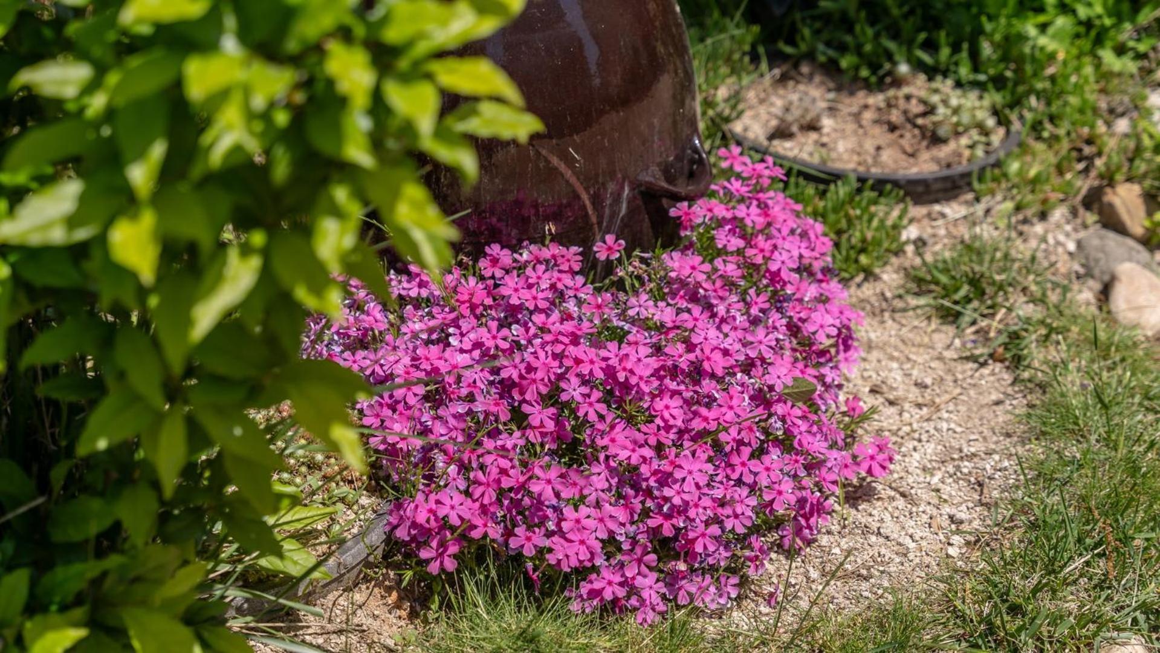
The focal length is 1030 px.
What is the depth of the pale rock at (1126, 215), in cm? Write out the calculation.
Edges: (1134, 183), (1134, 239)
True span ~ 23.4 cm
Apparent span = 239 - 183 = 56 px
Depth = focal length * true span / apparent span = 1030 * 23.4 / 56 = 430.4 cm
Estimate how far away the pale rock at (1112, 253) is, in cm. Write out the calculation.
Edges: (1074, 256), (1152, 257)
True span ~ 31.0 cm
Apparent span = sqrt((1152 - 1074)**2 + (257 - 256)**2) = 78 px
Depth = focal length * true span / apparent span = 1030 * 31.0 / 78 = 409.4 cm
